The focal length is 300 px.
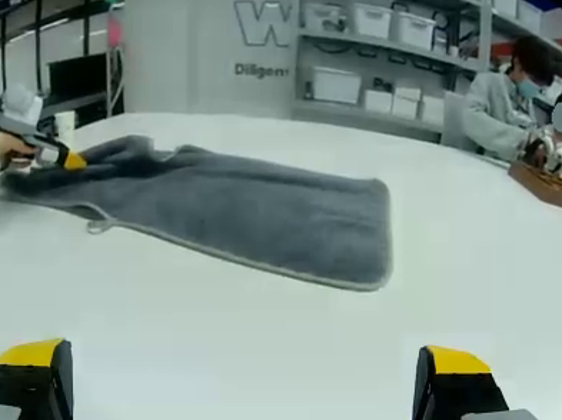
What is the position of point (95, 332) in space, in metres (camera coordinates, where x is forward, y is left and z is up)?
(0.213, 0.159, -0.109)

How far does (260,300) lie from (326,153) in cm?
55.1

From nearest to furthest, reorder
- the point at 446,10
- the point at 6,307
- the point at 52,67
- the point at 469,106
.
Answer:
the point at 6,307, the point at 469,106, the point at 446,10, the point at 52,67

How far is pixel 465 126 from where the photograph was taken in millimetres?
1179

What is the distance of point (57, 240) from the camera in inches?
12.49

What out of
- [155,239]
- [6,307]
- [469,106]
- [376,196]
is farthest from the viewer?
[469,106]

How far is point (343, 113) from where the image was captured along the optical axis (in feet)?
7.320

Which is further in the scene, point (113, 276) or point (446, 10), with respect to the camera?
point (446, 10)

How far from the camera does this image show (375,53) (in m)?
2.423

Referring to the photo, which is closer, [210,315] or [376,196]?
[210,315]

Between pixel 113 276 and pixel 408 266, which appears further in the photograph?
pixel 408 266

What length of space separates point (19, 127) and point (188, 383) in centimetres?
44.5

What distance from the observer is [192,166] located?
563 mm

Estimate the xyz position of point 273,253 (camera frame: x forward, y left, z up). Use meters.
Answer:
(0.347, 0.008, -0.050)

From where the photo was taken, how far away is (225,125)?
3.243 ft

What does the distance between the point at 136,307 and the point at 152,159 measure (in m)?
0.338

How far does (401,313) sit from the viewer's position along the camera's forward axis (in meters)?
0.282

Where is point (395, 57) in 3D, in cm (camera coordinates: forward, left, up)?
(242.1, -110.7, 138.9)

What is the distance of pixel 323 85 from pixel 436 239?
2.115 metres

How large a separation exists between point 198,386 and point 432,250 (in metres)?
0.353

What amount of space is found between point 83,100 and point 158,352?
9.106 ft

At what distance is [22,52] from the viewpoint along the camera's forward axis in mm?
2793

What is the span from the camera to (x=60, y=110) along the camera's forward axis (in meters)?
1.871
